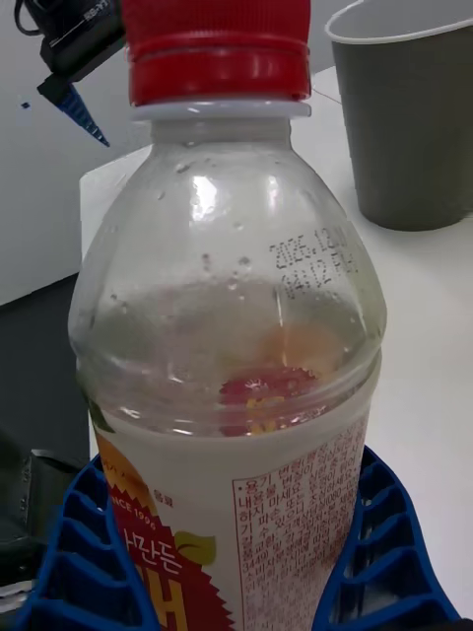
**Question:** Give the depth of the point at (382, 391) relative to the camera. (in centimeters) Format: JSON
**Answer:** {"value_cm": 36.0}

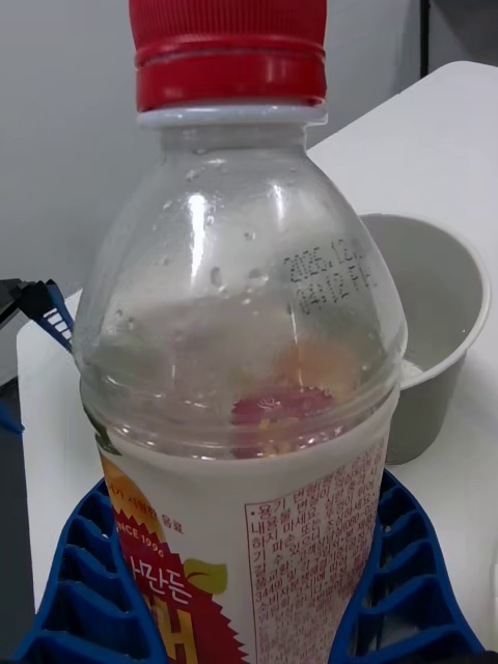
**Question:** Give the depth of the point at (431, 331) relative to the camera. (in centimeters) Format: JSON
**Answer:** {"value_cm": 46.6}

